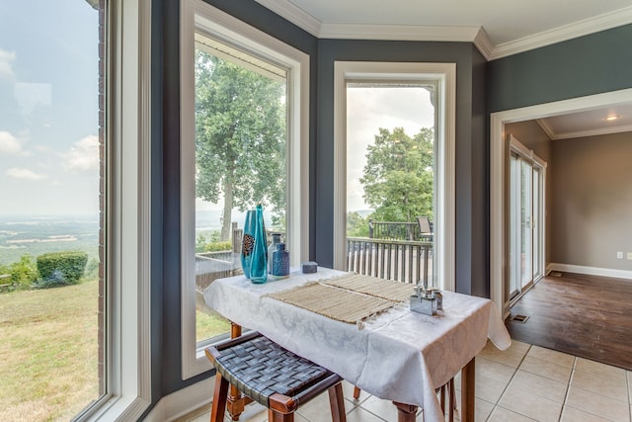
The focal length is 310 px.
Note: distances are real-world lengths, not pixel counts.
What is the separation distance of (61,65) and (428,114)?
244cm

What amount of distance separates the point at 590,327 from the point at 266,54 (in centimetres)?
387

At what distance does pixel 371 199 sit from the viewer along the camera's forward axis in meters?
2.65

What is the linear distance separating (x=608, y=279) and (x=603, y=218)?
101cm

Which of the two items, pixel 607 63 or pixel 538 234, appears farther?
pixel 538 234

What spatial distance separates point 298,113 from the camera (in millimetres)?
2365

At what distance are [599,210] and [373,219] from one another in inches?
200

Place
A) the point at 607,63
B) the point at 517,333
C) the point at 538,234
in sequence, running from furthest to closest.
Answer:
the point at 538,234, the point at 517,333, the point at 607,63

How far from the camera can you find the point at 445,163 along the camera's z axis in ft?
8.36

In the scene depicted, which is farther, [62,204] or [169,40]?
[169,40]

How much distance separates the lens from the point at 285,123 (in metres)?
2.40

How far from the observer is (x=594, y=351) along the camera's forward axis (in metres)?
2.55

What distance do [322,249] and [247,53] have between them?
1.51m

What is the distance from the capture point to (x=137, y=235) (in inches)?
57.8

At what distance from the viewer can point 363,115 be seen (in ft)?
8.58

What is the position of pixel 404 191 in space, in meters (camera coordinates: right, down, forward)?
(0.76, -0.17, 2.68)

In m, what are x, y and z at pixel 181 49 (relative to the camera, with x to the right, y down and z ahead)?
(-0.72, -0.87, 1.68)

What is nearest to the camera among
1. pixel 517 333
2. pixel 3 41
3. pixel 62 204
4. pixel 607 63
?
pixel 3 41

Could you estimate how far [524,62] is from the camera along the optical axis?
2.69 metres

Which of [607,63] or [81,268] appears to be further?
[607,63]

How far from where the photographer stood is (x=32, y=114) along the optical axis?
1085 millimetres

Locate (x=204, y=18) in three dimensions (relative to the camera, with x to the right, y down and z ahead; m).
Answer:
(-0.64, -1.10, 1.79)

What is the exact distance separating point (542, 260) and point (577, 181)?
1615 mm
